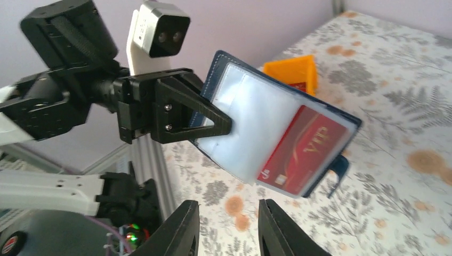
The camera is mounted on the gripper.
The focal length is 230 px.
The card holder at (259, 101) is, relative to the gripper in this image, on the right.
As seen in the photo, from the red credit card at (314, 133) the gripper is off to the left.
